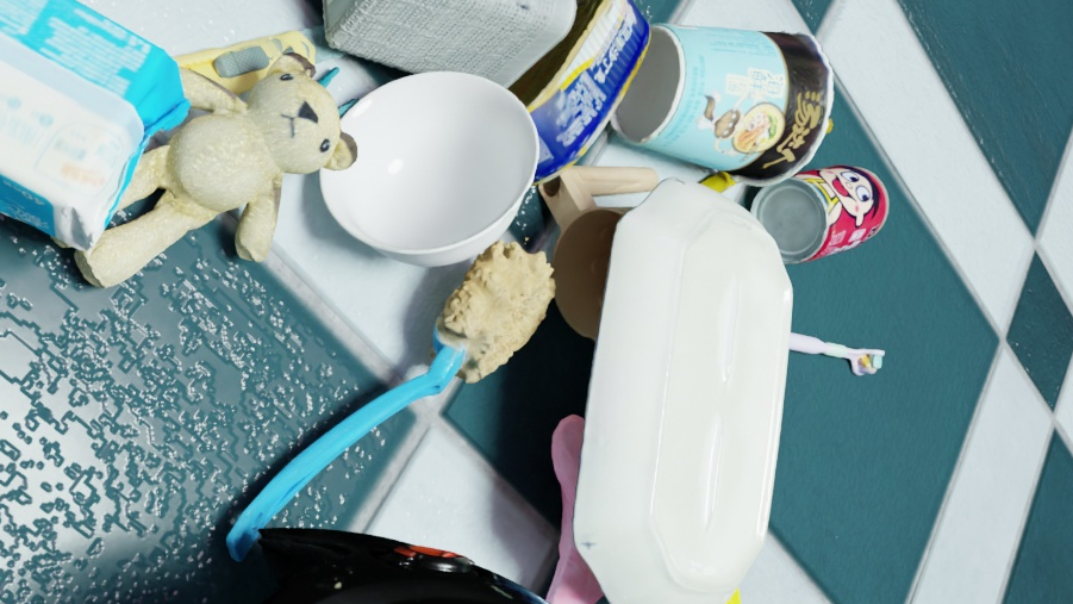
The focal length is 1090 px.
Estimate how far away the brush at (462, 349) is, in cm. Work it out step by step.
Edges: (529, 251), (239, 560)
Actual span parallel to the image plane ≈ 23.3 cm
Span in pixels = √((529 − 239)² + (560 − 251)²) = 424 px
Depth = focal length × actual span / span in pixels = 1090 × 23.3 / 424 = 59.9 cm
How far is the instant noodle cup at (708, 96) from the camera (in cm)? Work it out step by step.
Edges: (616, 107), (831, 107)
Actual span parallel to the image plane ≈ 14.6 cm
Span in pixels = 831 − 616 = 215 px
Depth = focal length × actual span / span in pixels = 1090 × 14.6 / 215 = 74.0 cm
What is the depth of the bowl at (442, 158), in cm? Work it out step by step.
Edges: (318, 173), (535, 171)
Actual span parallel to the image plane ≈ 12.0 cm
Span in pixels = √((535 − 318)² + (173 − 171)²) = 217 px
Depth = focal length × actual span / span in pixels = 1090 × 12.0 / 217 = 60.3 cm
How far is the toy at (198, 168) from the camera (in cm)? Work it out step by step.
Edges: (304, 56), (92, 284)
Actual span parallel to the image plane ≈ 15.2 cm
Span in pixels = √((304 − 92)² + (284 − 56)²) = 311 px
Depth = focal length × actual span / span in pixels = 1090 × 15.2 / 311 = 53.3 cm
